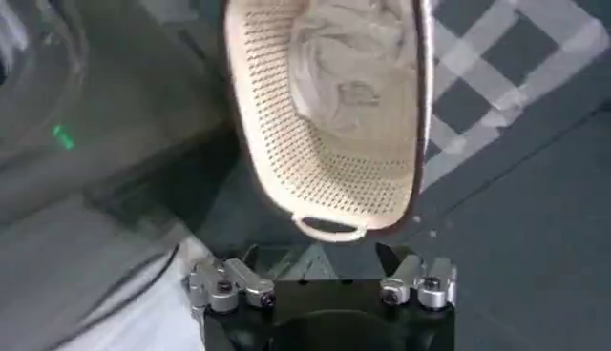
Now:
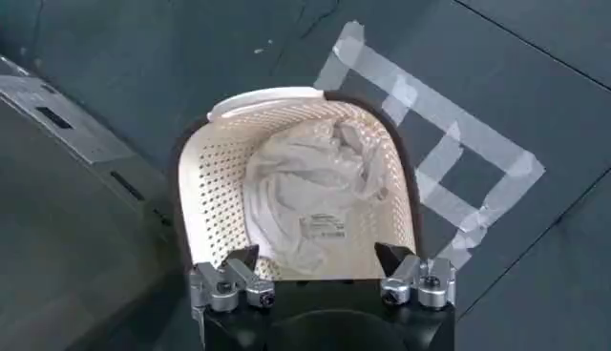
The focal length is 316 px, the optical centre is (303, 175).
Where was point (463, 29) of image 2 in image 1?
out of view
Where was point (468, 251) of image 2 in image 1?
[497, 130]
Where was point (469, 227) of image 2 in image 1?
[504, 105]
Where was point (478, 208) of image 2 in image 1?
[519, 86]
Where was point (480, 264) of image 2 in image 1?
[508, 145]
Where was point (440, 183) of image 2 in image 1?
[482, 56]
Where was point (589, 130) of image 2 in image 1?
out of view
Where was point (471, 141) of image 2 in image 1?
[527, 7]
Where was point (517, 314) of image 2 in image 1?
[532, 194]
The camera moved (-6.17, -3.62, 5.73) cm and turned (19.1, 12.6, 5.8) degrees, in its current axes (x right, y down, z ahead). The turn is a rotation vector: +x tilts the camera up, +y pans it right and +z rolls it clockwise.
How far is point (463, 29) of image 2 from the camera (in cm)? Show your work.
Same point in image 1: out of view, so can't triangulate
Depth ~ 41.0 cm
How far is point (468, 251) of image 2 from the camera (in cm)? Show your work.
Same point in image 1: (497, 130)
Lens distortion: small
Without the rotation = (497, 130) rotated by (-19.1, -12.6, -5.8) degrees = (411, 221)
Parallax in x = 411 - 468 = -57 px
Pixels from centre = 411 - 303 = 108 px
Depth = (focal length * move right - pixels from centre * move ahead) / parallax = (316 * (-6.17) - 108 * 5.73) / (-57) = (-1949.72 - 618.84) / (-57) = -2568.56 / (-57) = 45.1 cm
